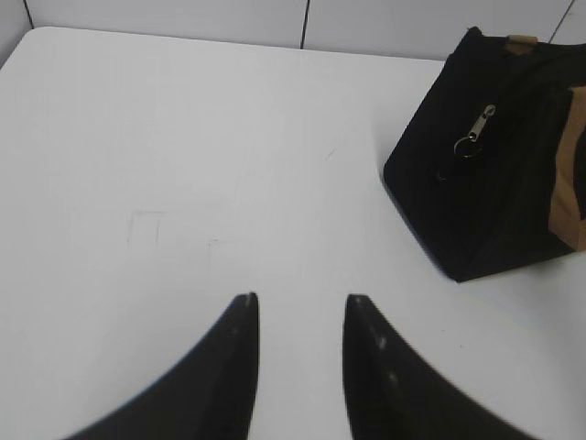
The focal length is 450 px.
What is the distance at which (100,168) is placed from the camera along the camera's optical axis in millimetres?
430

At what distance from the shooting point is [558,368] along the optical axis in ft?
1.147

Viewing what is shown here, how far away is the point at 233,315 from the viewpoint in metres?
0.103

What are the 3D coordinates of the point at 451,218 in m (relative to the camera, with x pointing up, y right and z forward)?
(-0.009, 0.128, 0.371)

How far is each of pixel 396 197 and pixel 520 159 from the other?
147 mm

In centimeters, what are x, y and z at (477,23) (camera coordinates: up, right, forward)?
(25.7, 25.4, 63.5)

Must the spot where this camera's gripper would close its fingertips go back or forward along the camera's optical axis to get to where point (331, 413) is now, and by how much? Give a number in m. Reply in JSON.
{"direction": "forward", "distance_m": 0.184}

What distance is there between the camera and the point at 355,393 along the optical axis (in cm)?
10.2

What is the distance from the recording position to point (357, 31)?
25.10 inches

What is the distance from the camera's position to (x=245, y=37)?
0.615 metres

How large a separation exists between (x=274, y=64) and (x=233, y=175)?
221 mm

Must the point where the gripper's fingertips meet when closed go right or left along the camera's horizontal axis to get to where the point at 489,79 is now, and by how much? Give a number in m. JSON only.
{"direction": "right", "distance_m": 0.131}

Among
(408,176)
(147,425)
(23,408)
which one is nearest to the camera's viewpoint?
(147,425)

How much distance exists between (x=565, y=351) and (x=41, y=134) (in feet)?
1.686

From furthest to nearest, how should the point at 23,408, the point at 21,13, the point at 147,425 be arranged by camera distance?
the point at 21,13
the point at 23,408
the point at 147,425

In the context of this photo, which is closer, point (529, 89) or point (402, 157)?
point (529, 89)

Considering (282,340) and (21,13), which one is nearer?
(282,340)

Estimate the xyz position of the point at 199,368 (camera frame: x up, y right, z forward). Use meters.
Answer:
(-0.029, -0.018, 0.082)

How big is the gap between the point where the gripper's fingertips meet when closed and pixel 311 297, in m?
0.245

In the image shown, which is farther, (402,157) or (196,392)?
(402,157)

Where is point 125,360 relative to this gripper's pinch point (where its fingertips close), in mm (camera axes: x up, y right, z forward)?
(-73, -119, 192)

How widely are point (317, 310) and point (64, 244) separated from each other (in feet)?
0.694

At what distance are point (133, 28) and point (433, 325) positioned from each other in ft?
1.712

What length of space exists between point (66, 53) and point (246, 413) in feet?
1.913

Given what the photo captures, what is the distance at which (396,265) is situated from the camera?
39.5 cm

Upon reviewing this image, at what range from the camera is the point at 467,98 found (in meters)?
0.331

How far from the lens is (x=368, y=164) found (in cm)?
48.1
